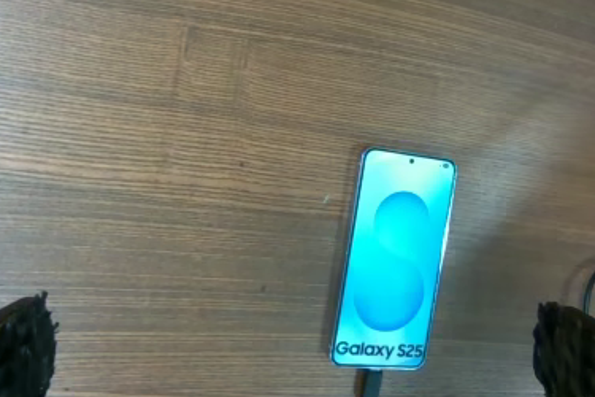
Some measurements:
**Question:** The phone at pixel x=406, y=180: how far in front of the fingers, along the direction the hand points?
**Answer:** 0.228 meters.

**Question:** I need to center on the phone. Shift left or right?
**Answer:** Right.

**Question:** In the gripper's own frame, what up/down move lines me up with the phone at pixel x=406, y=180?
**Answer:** Down by 0.098 meters.

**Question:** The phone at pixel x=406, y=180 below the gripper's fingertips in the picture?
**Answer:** No.

